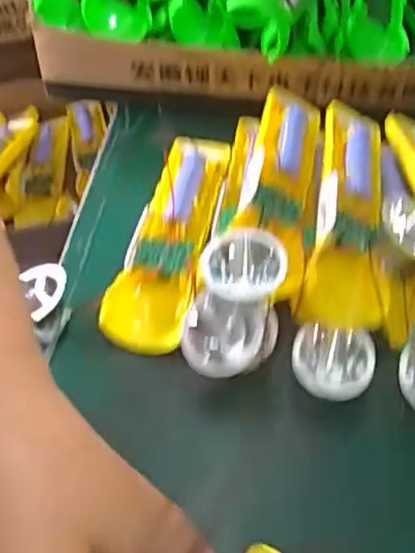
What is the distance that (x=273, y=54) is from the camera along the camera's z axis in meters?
0.43

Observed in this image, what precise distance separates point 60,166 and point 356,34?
371mm

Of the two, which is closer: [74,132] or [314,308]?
[314,308]

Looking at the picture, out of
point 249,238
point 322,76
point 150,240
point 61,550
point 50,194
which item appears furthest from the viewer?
point 50,194

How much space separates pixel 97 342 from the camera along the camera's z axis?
1.246 feet

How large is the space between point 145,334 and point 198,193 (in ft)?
0.33

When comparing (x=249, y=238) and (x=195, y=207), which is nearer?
(x=249, y=238)

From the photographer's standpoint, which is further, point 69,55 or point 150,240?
point 69,55

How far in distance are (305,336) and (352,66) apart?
0.692 ft

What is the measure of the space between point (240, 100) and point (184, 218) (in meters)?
0.13

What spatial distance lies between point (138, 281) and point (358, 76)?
221 millimetres

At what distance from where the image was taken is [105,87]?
48.6cm

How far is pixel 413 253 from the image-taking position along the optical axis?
361mm

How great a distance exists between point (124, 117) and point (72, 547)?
0.36 meters

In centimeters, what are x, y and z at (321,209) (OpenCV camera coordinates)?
(6.8, -4.0, 36.3)

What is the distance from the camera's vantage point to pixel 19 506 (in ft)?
0.70

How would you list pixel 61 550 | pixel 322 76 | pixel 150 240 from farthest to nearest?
pixel 322 76 → pixel 150 240 → pixel 61 550

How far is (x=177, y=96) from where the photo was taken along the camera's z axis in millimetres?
479

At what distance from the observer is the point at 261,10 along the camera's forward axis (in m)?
0.45

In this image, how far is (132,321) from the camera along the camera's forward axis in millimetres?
374

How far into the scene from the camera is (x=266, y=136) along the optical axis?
395 millimetres

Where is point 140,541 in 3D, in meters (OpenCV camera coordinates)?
(-0.021, 0.085, 0.225)

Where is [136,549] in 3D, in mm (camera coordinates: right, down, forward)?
(-22, 87, 224)
